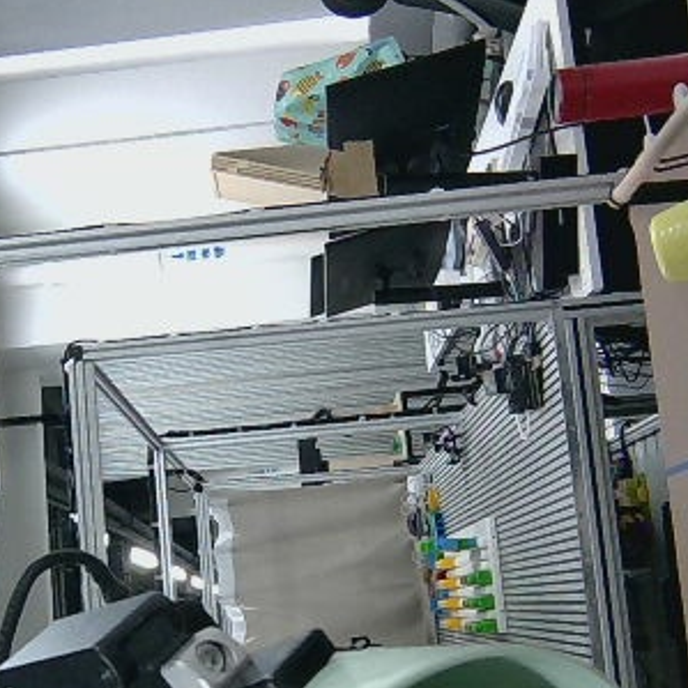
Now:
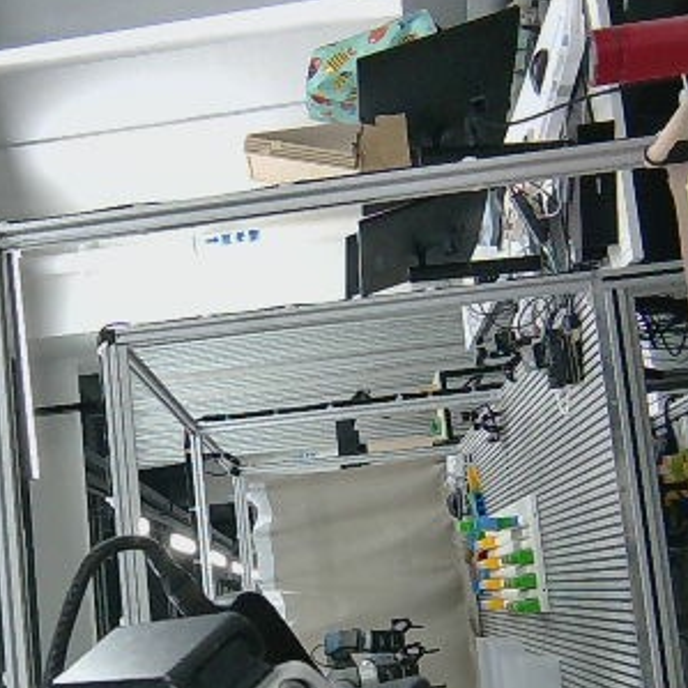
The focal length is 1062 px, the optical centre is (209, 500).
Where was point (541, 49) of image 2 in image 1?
[506, 81]
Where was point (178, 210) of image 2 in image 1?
[147, 232]
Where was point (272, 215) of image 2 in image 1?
[241, 238]
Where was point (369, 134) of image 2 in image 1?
[336, 160]
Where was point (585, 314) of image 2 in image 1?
[546, 341]
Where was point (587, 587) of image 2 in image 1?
[544, 610]
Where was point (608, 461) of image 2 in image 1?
[567, 486]
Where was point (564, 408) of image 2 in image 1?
[524, 433]
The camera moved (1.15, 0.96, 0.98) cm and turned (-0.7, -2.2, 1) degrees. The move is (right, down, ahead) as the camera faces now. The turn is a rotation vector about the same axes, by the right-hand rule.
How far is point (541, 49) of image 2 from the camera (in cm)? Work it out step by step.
In image 1: (506, 81)
Lens distortion: small
Without the rotation = (506, 81) rotated by (0.7, 2.2, -1) degrees = (544, 55)
Disparity in y = 55 - 49 = 6 px, too small to triangulate
Depth by eye ≈ 239.8 cm
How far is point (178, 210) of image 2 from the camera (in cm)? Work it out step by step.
In image 1: (147, 232)
Lens distortion: small
Without the rotation = (147, 232) rotated by (0.7, 2.2, -1) degrees = (183, 219)
Disparity in y = 219 - 210 = 9 px, too small to triangulate
Depth by eye ≈ 149.2 cm
